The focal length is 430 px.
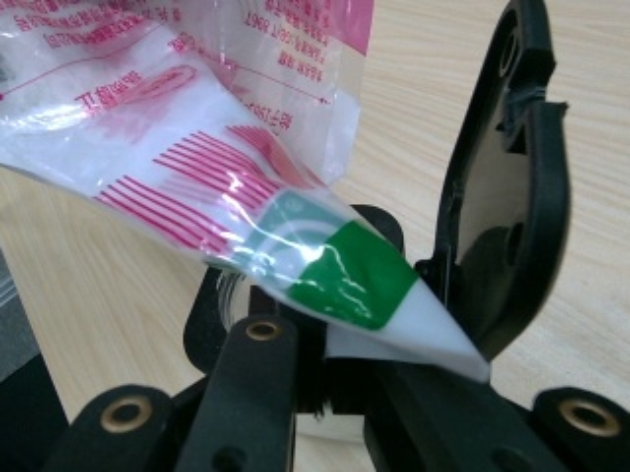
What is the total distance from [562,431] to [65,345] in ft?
0.92

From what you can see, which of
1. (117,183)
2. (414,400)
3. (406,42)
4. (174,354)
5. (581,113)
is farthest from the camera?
(406,42)

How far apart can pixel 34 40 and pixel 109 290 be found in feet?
0.71

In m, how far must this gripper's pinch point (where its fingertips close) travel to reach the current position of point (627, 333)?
0.16

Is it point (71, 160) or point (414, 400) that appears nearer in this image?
point (414, 400)

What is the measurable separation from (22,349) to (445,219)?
1275 millimetres

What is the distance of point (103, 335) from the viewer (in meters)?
0.26

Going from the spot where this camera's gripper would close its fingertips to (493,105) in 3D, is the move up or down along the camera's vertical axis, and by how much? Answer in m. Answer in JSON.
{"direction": "up", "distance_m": 0.035}

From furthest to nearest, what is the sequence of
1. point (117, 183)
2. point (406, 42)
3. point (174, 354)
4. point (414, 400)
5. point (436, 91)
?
point (406, 42)
point (436, 91)
point (174, 354)
point (117, 183)
point (414, 400)

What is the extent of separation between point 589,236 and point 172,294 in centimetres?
23.4

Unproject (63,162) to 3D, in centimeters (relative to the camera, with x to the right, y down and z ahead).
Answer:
(-5.3, -1.6, 8.5)

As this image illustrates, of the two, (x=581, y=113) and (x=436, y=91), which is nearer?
(x=581, y=113)

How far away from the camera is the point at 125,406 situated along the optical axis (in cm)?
5.8

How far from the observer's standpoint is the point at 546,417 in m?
0.06

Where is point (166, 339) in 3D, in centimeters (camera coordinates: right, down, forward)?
(-8.8, 6.1, 24.5)

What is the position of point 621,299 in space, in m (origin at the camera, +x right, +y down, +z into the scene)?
(0.138, 0.029, 0.206)

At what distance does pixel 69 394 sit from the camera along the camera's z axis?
0.780 feet

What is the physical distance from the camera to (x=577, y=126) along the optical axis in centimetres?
27.0

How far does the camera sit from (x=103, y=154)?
0.09 metres

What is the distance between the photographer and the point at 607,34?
1.019 ft

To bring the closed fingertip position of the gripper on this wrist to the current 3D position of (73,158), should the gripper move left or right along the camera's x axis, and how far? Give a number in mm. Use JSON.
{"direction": "left", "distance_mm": 49}

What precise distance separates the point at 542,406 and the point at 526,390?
0.484 feet

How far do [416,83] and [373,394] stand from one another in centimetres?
29.7

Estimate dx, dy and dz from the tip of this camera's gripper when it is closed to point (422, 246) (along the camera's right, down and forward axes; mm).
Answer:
(61, -2, 132)

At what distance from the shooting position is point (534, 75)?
7.2cm

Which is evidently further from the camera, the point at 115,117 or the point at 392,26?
the point at 392,26

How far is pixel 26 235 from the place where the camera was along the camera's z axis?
1.087ft
